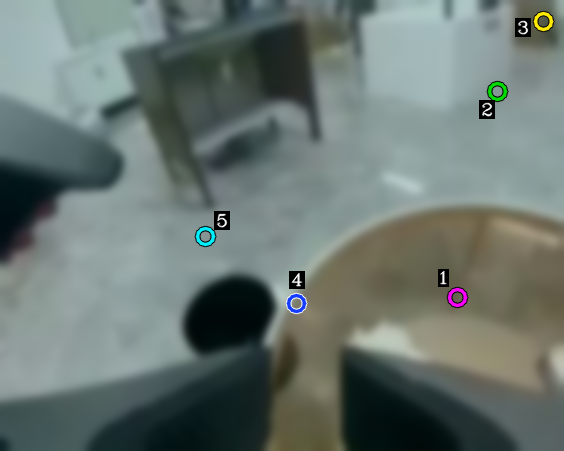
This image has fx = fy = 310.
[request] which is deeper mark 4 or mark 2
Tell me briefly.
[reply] Mark 2 is more distant.
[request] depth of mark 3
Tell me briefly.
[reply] I'd say 2.54m.
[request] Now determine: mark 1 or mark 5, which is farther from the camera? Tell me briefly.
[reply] The farther one is mark 5.
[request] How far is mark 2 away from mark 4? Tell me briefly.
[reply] Looks like 2.32m.
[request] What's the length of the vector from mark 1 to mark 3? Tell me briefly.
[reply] Looks like 4.24m.
